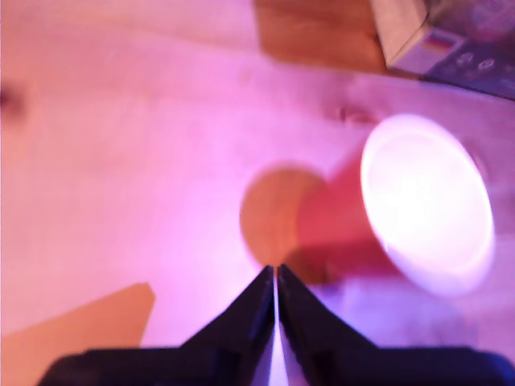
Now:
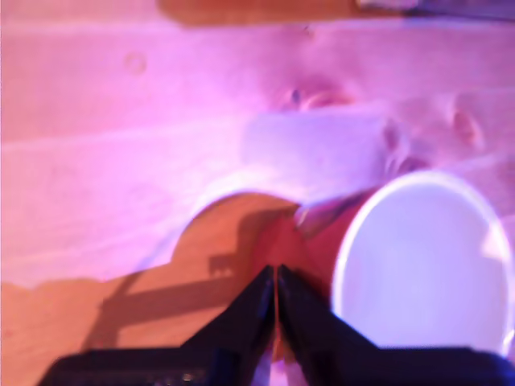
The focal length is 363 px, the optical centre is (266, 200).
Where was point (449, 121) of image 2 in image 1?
hidden
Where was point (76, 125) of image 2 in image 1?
[206, 101]
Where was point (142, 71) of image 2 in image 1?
[247, 80]
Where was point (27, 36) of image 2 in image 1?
[187, 50]
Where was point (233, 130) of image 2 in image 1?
[299, 124]
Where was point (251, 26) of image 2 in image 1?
[315, 68]
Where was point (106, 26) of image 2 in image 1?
[230, 53]
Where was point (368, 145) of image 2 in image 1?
hidden
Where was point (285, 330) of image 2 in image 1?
on the gripper
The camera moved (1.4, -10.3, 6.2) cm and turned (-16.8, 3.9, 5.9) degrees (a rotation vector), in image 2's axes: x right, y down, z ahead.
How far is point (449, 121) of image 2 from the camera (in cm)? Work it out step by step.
In image 1: hidden, so can't triangulate
Depth ≈ 26.0 cm
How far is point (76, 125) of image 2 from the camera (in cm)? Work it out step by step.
In image 1: (206, 101)
Lens distortion: small
With the camera's turn undone = (206, 101) rotated by (16.8, -3.9, -5.9) degrees = (153, -20)
Parallax in y = -20 - 125 = -145 px
Pixels from centre = -20 - 200 = -220 px
Depth = (focal length · move down - pixels from centre · move ahead) / parallax = (363 · (-10.3) - (-220) · 6.2) / (-145) = (-3738.9 - (-1364)) / (-145) = -2374.9 / (-145) = 16.4 cm
